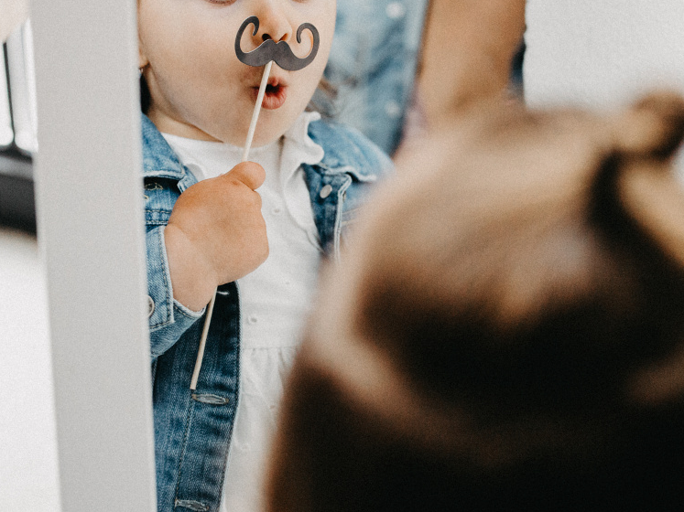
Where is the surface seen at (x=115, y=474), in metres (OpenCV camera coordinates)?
(-0.16, 0.16, 0.74)

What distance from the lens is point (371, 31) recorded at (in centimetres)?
68

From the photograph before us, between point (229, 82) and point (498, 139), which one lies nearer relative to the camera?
point (498, 139)

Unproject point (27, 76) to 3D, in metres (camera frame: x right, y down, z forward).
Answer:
(-0.67, -0.38, 2.20)

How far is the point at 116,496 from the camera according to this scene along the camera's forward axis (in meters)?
0.75

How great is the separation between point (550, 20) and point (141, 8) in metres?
0.28

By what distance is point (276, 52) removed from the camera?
66cm

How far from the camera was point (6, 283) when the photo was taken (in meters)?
2.13

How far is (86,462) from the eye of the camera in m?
0.74

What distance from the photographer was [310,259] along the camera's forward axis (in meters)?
0.70

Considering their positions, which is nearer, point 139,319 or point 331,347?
point 331,347

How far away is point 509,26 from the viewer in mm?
710

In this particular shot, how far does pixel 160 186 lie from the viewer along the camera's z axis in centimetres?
68

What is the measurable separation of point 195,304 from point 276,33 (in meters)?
0.19

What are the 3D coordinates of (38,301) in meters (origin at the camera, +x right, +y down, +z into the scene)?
(-0.62, 0.09, 2.12)

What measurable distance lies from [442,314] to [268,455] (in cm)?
10

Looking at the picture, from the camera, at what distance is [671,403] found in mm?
369

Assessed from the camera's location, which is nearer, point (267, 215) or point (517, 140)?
point (517, 140)

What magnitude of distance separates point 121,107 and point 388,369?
347 millimetres

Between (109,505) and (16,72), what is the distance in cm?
163

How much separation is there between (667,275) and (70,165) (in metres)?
0.42
